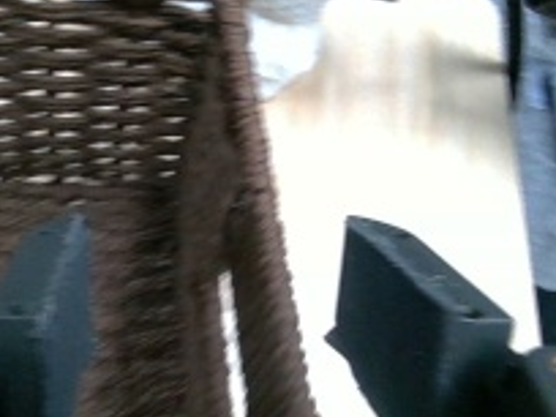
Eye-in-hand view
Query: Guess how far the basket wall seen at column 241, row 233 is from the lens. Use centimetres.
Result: 17.7 centimetres or so.
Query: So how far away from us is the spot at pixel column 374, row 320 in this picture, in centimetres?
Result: I'd say 9.5 centimetres.
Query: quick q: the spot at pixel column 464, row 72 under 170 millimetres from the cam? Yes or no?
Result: no
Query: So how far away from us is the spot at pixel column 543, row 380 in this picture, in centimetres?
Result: It's 7.1 centimetres away.
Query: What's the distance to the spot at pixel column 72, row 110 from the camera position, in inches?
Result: Roughly 9.2 inches.
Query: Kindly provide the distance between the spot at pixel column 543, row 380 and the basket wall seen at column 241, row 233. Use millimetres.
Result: Best guess: 114 millimetres.
